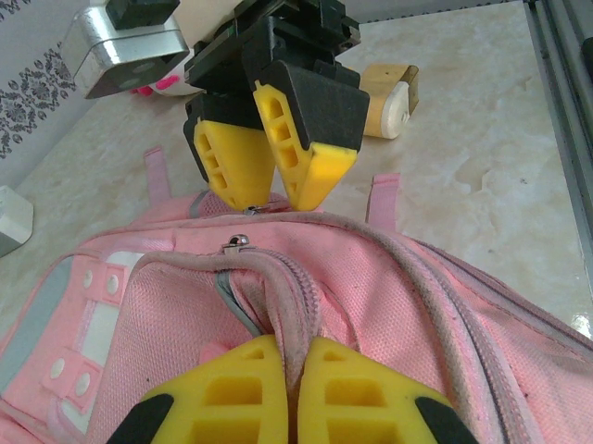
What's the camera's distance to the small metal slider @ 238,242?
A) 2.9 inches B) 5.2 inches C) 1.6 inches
B) 5.2 inches
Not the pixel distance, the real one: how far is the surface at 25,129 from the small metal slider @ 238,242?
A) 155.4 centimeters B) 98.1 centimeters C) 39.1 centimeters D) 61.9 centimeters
D) 61.9 centimeters
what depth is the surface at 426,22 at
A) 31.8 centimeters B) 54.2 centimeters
B) 54.2 centimeters
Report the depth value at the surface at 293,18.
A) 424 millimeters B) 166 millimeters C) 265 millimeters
B) 166 millimeters
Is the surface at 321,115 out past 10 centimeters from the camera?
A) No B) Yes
B) Yes
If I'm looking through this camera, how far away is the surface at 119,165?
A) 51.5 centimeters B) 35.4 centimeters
A) 51.5 centimeters
